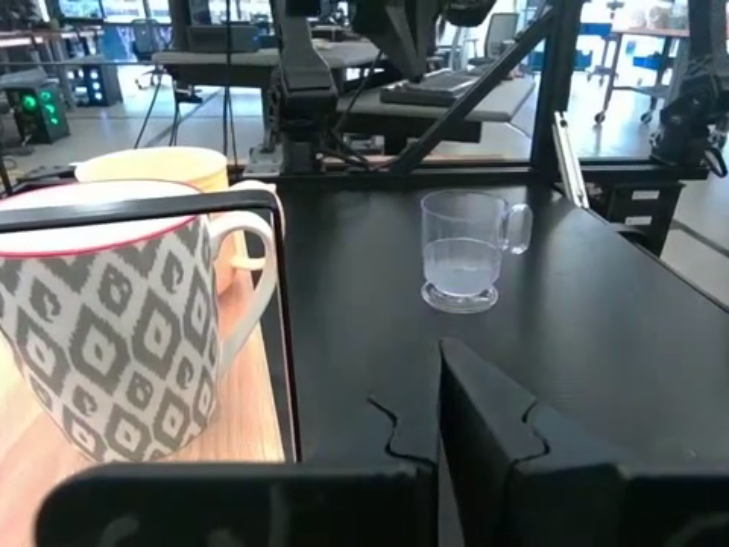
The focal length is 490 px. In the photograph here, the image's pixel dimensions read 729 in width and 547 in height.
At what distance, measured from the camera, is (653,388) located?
31.5cm

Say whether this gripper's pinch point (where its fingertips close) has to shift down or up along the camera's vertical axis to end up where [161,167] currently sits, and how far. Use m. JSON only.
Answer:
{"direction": "up", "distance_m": 0.084}

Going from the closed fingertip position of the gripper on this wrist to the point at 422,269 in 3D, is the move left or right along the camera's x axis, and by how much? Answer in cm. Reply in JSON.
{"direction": "right", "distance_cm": 4.1}

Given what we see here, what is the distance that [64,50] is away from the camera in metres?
4.861

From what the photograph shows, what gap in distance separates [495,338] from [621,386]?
0.094 m

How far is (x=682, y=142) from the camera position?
739 mm

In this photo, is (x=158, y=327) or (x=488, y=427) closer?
(x=488, y=427)

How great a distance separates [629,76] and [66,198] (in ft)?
17.075

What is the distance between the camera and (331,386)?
325mm

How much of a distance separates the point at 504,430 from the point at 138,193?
0.191 m

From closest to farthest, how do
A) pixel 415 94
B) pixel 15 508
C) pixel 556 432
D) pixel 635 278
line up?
pixel 556 432 → pixel 15 508 → pixel 635 278 → pixel 415 94

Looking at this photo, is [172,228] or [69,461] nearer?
[172,228]

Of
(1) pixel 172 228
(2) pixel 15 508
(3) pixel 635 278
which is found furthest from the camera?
(3) pixel 635 278

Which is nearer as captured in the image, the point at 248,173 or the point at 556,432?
the point at 556,432

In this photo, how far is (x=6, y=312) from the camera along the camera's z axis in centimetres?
17.4

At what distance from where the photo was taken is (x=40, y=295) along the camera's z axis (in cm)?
16.8

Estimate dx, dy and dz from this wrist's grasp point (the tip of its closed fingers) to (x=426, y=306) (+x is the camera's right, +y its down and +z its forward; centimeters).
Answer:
(3.6, 0.8, 30.9)

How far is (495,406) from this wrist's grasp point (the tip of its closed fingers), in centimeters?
3.8

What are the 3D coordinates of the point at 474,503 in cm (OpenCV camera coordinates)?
(1.7, 3.6, 7.5)

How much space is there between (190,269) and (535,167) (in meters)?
0.648

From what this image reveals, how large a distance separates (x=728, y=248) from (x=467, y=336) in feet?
9.571

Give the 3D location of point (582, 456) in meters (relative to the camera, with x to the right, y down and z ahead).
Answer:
(0.025, 0.021, 0.055)

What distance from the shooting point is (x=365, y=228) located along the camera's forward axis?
1.881 ft

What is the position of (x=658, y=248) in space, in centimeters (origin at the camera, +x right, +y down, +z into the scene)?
(50.3, -4.3, 80.8)

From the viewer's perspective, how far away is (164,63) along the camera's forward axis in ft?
3.642

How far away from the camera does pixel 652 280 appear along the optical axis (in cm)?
44.9

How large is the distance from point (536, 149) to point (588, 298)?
1.212 ft
